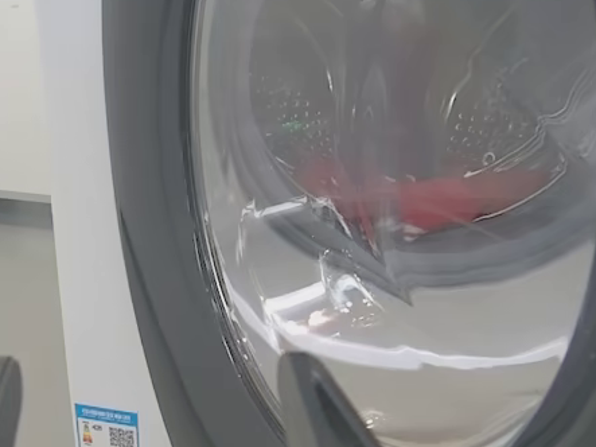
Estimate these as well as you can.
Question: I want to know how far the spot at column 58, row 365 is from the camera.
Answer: 0.825 metres.

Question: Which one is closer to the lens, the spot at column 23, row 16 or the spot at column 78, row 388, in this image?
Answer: The spot at column 78, row 388.

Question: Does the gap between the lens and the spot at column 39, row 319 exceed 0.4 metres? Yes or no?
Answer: Yes.

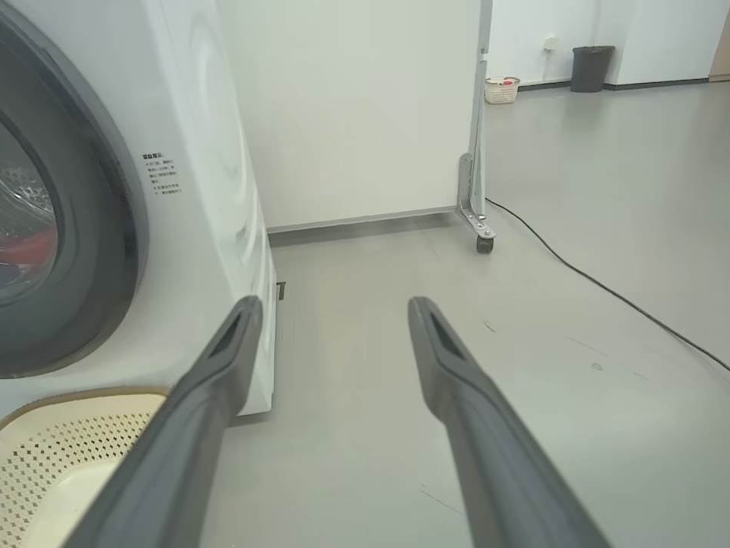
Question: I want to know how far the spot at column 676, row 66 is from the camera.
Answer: 2.583 metres.

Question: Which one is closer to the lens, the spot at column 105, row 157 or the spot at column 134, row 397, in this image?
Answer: The spot at column 105, row 157.

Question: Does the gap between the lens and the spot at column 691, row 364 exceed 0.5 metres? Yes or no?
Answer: Yes.

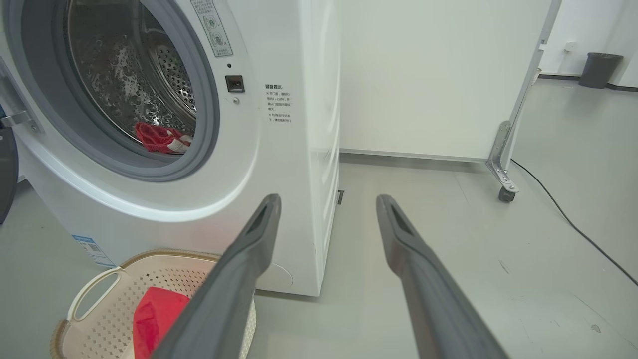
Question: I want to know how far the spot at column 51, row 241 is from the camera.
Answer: 0.704 metres.

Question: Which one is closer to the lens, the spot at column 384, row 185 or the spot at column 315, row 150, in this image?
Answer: The spot at column 315, row 150.

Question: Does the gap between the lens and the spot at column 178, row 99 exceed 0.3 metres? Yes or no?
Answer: Yes.

